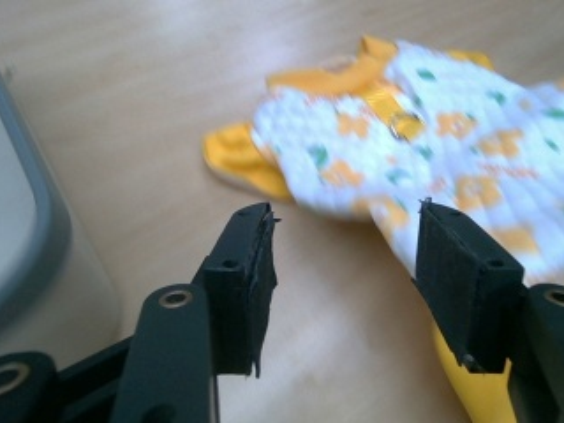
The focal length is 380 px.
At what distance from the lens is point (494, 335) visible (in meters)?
0.071

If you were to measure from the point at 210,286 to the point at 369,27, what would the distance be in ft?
1.116

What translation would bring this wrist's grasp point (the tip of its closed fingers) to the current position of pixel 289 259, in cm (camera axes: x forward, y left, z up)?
(10.3, 1.2, -2.0)

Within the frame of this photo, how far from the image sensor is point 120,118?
27.9 centimetres

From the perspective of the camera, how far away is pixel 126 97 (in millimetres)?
292

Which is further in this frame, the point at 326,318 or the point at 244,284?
the point at 326,318

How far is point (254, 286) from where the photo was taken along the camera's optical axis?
0.264 ft

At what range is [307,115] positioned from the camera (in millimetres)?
256

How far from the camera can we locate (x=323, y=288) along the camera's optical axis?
0.205 meters

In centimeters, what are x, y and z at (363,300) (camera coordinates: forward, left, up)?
(20.1, -4.4, -4.7)

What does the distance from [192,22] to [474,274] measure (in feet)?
1.155

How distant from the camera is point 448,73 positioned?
271mm

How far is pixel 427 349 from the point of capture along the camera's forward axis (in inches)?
7.30

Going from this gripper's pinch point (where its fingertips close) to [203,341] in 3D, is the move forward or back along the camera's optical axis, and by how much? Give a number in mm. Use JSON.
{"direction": "back", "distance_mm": 54}

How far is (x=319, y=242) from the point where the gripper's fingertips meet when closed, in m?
0.109

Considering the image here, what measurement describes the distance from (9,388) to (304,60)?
1.006 ft

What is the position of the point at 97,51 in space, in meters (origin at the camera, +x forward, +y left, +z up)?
(0.324, 0.151, 0.131)

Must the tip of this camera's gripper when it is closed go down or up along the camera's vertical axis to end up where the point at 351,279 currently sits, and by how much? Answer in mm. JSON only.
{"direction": "down", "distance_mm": 30}

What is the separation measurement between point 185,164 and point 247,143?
0.043 meters

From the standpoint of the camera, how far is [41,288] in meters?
0.137

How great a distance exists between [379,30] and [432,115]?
13.6 cm

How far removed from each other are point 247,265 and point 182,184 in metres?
0.180

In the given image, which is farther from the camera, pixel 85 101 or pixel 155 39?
pixel 155 39

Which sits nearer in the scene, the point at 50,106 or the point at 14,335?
the point at 14,335

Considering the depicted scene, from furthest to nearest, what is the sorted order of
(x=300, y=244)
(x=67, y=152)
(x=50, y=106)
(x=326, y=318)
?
(x=50, y=106) → (x=67, y=152) → (x=300, y=244) → (x=326, y=318)

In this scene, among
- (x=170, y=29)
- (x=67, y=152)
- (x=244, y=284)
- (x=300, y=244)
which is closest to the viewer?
(x=244, y=284)

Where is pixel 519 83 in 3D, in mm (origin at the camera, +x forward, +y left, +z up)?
(300, -195, 105)
